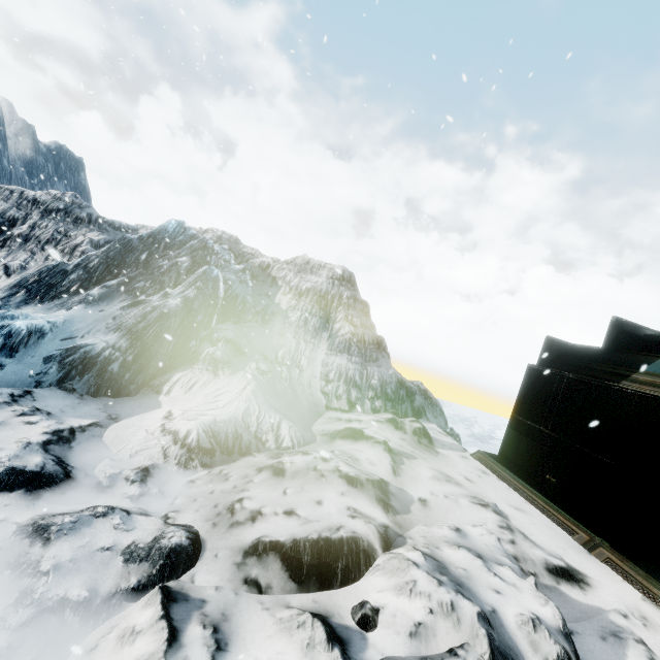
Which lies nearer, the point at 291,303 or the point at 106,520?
the point at 106,520

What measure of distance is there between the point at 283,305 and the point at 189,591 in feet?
32.8

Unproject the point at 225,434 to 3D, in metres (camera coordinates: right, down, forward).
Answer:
(-2.12, 2.12, 6.69)

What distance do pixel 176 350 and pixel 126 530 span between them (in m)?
5.84

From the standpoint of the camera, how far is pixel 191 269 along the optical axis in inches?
463

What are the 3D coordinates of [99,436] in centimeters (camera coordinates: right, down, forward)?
(-425, 197, 609)

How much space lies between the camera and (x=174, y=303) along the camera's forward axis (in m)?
9.55

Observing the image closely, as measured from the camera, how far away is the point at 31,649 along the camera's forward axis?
2.87 metres

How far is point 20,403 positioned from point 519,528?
9.14 meters

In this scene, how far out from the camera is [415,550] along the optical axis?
3996 millimetres

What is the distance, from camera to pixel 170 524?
440 centimetres

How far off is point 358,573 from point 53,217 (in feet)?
56.1

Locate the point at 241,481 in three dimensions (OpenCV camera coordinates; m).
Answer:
(-1.48, 2.54, 5.55)

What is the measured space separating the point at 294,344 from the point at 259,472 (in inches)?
237

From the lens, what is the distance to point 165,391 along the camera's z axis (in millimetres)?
8156

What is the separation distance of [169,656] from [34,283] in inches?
427

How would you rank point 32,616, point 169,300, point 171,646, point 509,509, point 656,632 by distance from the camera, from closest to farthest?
point 171,646 → point 32,616 → point 656,632 → point 509,509 → point 169,300

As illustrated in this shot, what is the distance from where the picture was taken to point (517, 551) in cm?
485

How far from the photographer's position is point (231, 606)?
3.38 m

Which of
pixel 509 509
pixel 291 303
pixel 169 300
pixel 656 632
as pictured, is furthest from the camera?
pixel 291 303

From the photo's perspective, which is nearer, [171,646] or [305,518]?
[171,646]

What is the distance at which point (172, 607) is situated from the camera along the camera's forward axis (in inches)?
125

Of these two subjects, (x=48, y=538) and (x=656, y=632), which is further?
(x=656, y=632)
